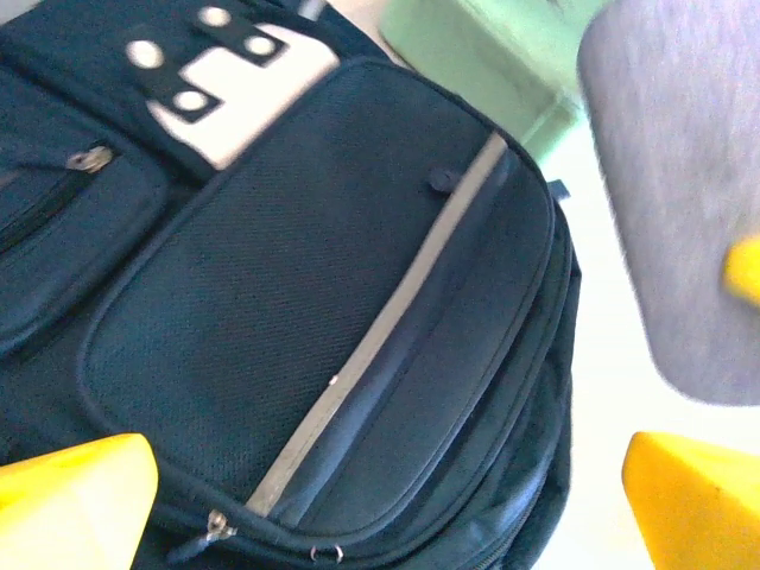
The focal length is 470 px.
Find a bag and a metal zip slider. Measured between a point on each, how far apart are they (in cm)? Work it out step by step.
Bag: at (330, 325), depth ~ 21.0 cm
Metal zip slider: at (90, 160), depth ~ 22.2 cm
Difference across the image ~ 14.0 cm
Depth difference = 22.2 - 21.0 = 1.2 cm
Total distance = sqrt(difference across the image**2 + depth difference**2) = sqrt(14.0**2 + 1.2**2) = 14.1 cm
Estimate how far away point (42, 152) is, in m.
0.222
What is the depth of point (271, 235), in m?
0.218
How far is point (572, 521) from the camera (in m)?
0.318
